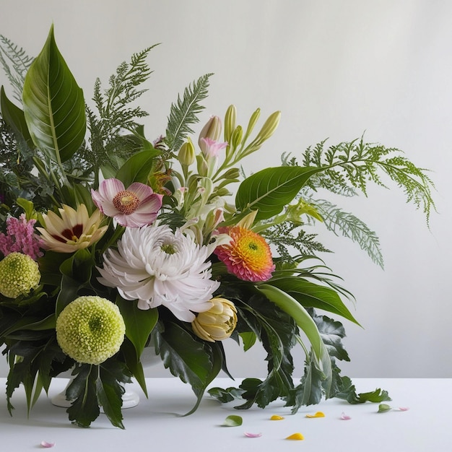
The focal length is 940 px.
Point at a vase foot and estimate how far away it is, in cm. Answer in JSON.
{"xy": [125, 398], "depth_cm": 118.0}
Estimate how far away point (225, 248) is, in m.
1.104
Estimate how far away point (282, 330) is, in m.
1.118
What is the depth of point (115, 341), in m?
0.975
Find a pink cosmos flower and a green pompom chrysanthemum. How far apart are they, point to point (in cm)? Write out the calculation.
Pink cosmos flower: at (127, 202), depth: about 105.5 cm
Green pompom chrysanthemum: at (90, 329), depth: about 96.9 cm
Difference in the image plane: about 13.7 cm
Depth difference = 105.5 - 96.9 = 8.6 cm
Distance = sqrt(difference in the image plane^2 + depth difference^2) = sqrt(13.7^2 + 8.6^2) = 16.2 cm
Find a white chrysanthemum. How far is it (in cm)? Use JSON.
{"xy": [160, 271], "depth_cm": 103.4}
